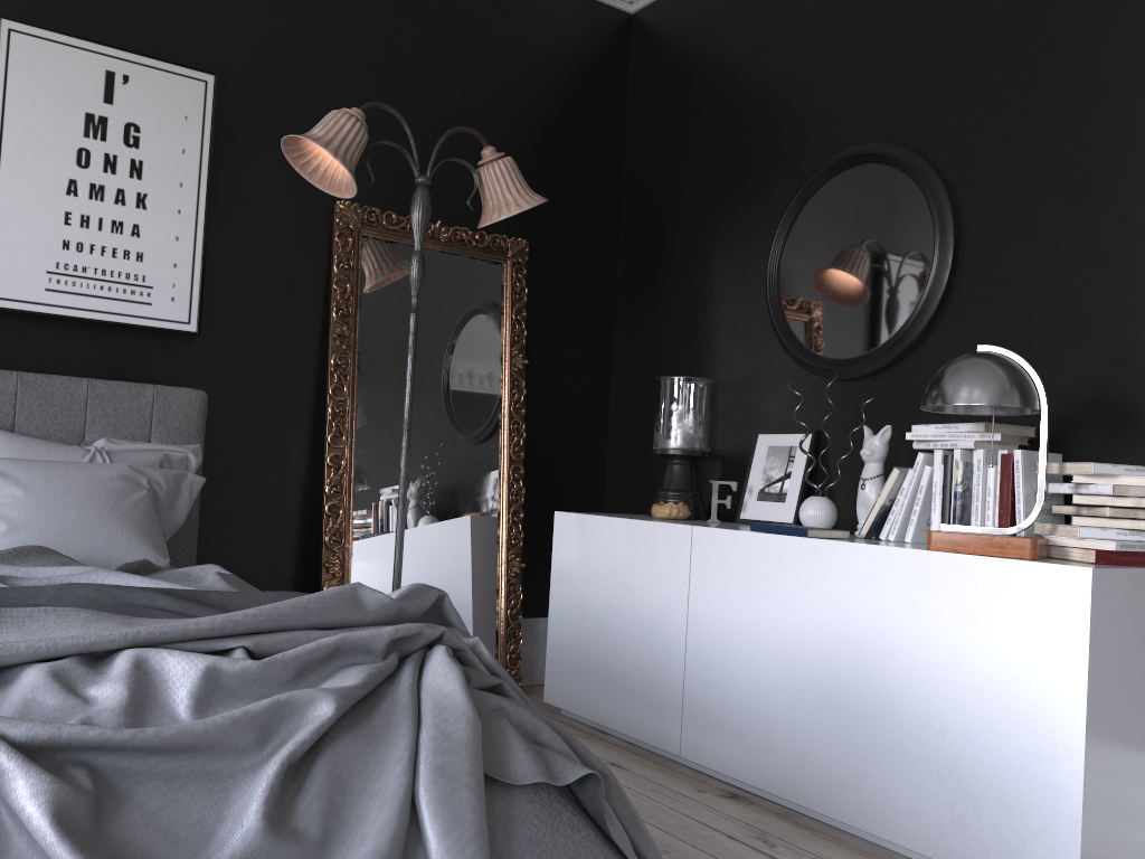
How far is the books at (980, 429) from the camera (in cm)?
319.8
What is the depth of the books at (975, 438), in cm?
318.1
